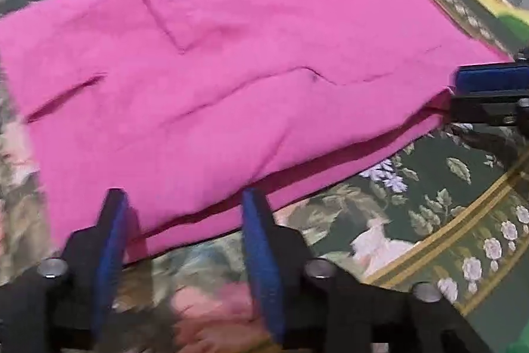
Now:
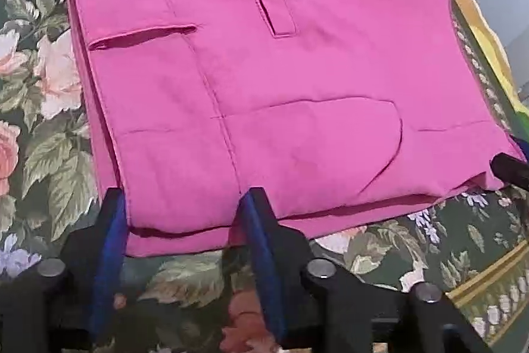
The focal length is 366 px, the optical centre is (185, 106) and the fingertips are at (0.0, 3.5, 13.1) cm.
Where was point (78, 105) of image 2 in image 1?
[38, 168]
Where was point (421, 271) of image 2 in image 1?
[379, 228]
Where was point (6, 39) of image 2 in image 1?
out of view
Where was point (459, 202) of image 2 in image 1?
[434, 138]
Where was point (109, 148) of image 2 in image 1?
[51, 201]
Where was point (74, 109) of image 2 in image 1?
[35, 172]
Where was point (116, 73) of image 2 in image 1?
[46, 138]
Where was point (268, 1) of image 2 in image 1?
[170, 22]
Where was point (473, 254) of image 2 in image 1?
[456, 189]
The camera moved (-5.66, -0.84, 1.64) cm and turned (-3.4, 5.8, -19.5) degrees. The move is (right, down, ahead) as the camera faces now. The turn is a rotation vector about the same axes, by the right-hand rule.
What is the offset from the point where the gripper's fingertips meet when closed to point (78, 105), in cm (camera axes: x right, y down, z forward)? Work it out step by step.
Same point in image 1: (38, 168)
Lens distortion: too large to triangulate
Depth ≈ 16.2 cm
Right of the camera ≈ -4.9 cm
Down from the camera ≈ -0.1 cm
Offset = (right, down, depth) − fingertips = (-4.9, -0.1, 16.2) − (0.0, 3.5, 13.1) = (-4.9, -3.6, 3.1) cm
Would closing now pinch that exact spot? no
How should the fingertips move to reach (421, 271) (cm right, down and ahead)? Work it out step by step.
Same point in image 1: (379, 228)
Lens distortion: too large to triangulate
Depth ≈ 12.5 cm
Right of the camera ≈ 10.4 cm
Down from the camera ≈ 7.3 cm
Offset = (right, down, depth) − fingertips = (10.4, 7.3, 12.5) − (0.0, 3.5, 13.1) = (10.4, 3.8, -0.6) cm
Would closing now pinch that exact spot? no
